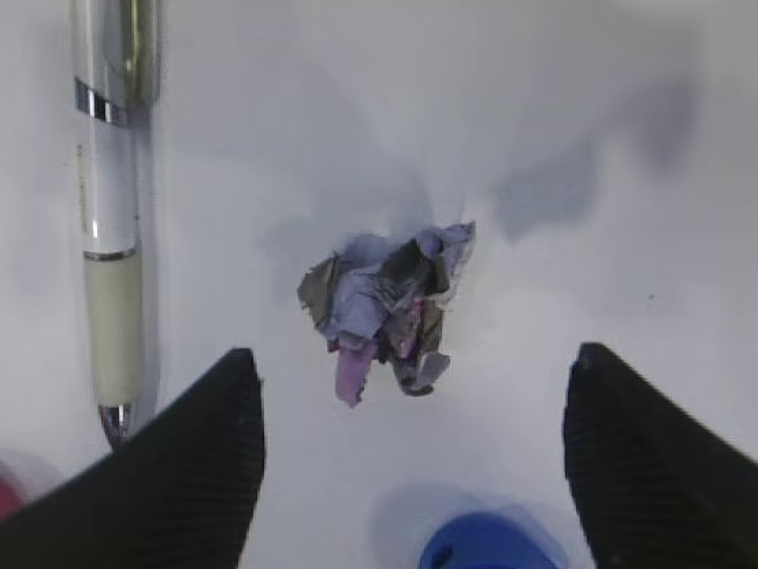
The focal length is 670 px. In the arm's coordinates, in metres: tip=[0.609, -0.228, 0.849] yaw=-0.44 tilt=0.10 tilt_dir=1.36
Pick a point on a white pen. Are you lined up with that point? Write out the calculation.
White pen: at (110, 168)
Where the gripper would land: (410, 301)
Offset right in the image ~ -0.070 m
Offset up in the image ~ 0.024 m
Image right, in the arm's axes = (cos(yaw), sin(yaw)) = (cos(-0.44), sin(-0.44)) = (0.905, -0.426)
Image up, in the arm's axes = (-sin(yaw), cos(yaw)) = (0.426, 0.905)
Move = offset right * image right + offset up * image up = -0.070 * (0.905, -0.426) + 0.024 * (0.426, 0.905) = (-0.053, 0.052) m
New position = tip + move = (0.609, -0.228) + (-0.053, 0.052) = (0.556, -0.176) m
Distance to move = sqrt((-0.053)**2 + 0.052**2) = 0.074 m
Lined up (within 0.02 m)? 0.074 >= 0.02, so no
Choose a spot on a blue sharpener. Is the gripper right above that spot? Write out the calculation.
Blue sharpener: at (487, 549)
Where the gripper would land: (410, 301)
Offset right in the image ~ 0.020 m
Offset up in the image ~ -0.073 m
Image right, in the arm's axes = (cos(yaw), sin(yaw)) = (cos(-0.44), sin(-0.44)) = (0.905, -0.426)
Image up, in the arm's axes = (-sin(yaw), cos(yaw)) = (0.426, 0.905)
Move = offset right * image right + offset up * image up = 0.020 * (0.905, -0.426) + (-0.073) * (0.426, 0.905) = (-0.013, -0.075) m
New position = tip + move = (0.609, -0.228) + (-0.013, -0.075) = (0.596, -0.303) m
Distance to move = sqrt((-0.013)**2 + (-0.075)**2) = 0.076 m
Lined up (within 0.02 m)? 0.076 >= 0.02, so no
